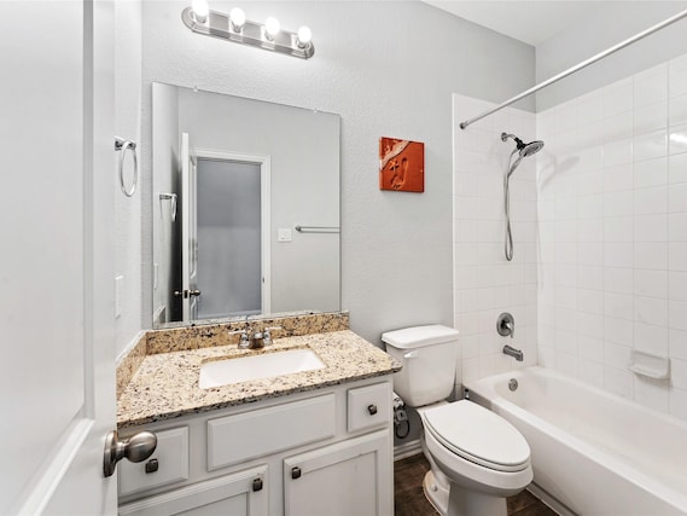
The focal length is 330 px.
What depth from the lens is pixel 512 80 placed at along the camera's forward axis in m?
2.15

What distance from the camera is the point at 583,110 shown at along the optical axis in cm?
194

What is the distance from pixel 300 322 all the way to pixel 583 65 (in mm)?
1692

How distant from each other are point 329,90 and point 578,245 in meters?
1.75

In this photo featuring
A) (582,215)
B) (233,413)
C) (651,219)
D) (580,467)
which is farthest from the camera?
(582,215)

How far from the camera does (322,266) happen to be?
163 centimetres

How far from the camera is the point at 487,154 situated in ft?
6.64

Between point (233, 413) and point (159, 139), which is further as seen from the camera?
point (159, 139)

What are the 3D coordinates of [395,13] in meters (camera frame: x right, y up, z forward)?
(0.29, 1.34, 1.78)

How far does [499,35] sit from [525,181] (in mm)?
962

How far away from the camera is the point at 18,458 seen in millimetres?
298

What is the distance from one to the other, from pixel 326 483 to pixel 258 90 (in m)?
1.62

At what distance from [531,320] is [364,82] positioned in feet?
6.14

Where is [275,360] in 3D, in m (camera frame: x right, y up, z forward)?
(-0.28, -0.43, 1.37)

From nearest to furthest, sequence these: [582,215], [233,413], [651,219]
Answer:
[233,413] → [651,219] → [582,215]

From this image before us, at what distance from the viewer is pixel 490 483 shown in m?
1.15

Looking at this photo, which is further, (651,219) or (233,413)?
(651,219)

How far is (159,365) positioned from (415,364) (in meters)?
1.13

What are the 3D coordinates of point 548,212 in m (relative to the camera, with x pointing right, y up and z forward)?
(1.38, 0.31, 2.14)

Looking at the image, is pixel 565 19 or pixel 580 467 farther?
pixel 565 19

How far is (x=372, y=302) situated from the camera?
175cm

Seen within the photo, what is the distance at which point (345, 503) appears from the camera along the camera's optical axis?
1.15 metres

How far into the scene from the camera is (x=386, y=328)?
5.83 feet
